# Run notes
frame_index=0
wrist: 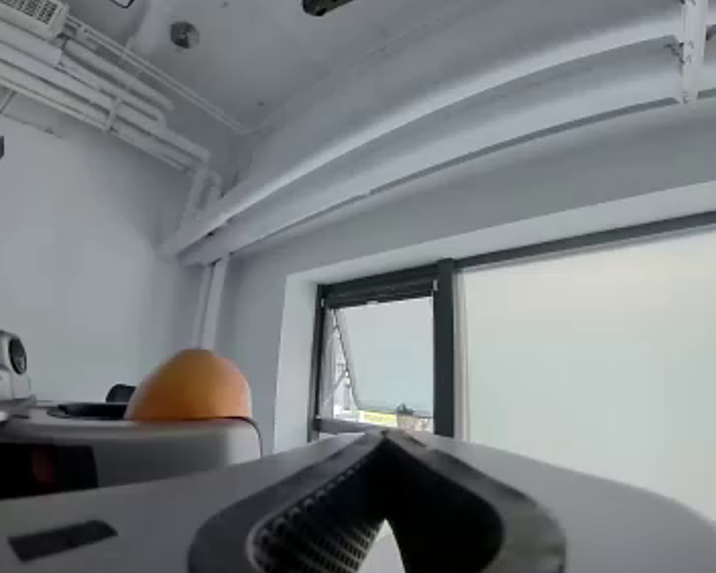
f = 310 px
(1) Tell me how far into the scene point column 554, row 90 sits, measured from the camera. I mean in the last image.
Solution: ~0.68m.
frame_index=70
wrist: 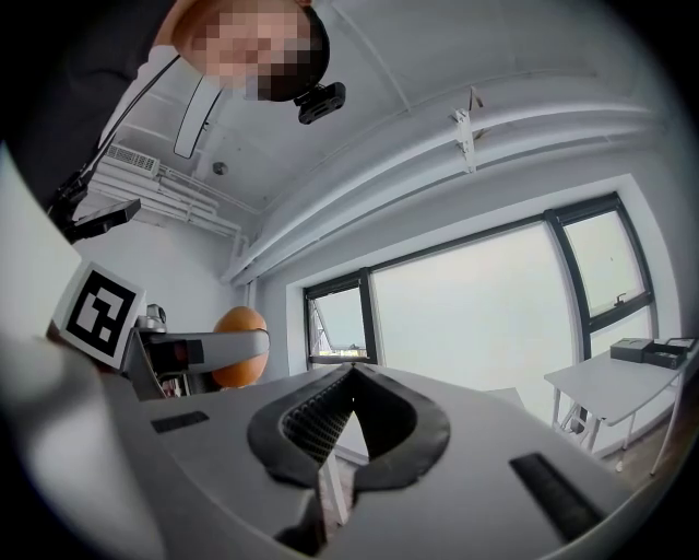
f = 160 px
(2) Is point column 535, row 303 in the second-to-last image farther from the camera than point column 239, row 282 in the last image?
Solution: No.
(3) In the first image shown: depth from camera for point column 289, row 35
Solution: ~1.63m.
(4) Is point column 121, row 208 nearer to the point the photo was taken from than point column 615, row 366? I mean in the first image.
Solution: No.
